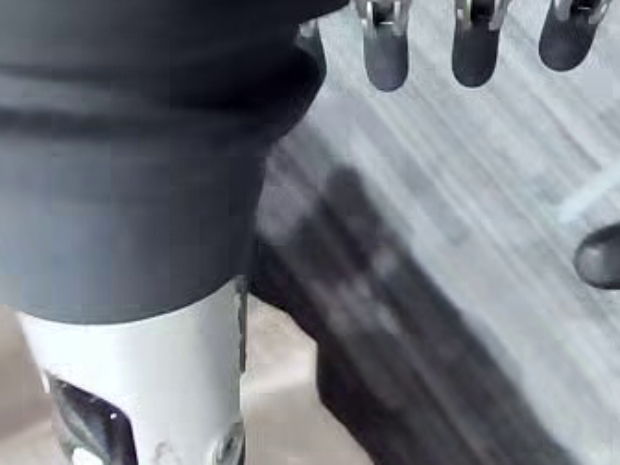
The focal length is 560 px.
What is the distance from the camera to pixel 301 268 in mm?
699

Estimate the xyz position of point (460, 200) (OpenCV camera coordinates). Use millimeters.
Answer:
(166, -36, 594)

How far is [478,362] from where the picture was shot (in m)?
0.60

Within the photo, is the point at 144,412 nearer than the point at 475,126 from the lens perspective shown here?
Yes

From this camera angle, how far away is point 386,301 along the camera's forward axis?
2.115ft

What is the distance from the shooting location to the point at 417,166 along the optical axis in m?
0.61

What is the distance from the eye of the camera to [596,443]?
54.1 centimetres

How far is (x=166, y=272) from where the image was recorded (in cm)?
6.9

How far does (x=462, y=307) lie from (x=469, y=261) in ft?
0.17

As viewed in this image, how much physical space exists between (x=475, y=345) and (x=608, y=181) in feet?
0.73

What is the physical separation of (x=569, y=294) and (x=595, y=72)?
22.7cm

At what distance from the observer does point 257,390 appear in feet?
1.72

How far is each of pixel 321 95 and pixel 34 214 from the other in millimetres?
629

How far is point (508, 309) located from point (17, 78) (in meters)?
0.58

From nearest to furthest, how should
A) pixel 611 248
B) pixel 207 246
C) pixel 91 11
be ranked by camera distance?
pixel 91 11, pixel 207 246, pixel 611 248

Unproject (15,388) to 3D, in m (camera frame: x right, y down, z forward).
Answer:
(-0.181, 0.097, 0.385)

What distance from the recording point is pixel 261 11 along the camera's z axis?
0.06 metres

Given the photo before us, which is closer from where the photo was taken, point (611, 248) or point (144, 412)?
point (144, 412)

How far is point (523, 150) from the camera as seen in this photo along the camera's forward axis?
0.56m

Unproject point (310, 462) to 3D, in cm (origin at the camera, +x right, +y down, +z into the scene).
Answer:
(0.3, 18.9, 47.4)

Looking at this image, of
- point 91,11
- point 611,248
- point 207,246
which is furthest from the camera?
point 611,248

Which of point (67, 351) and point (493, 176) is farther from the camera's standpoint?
point (493, 176)

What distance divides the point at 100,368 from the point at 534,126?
55.6cm
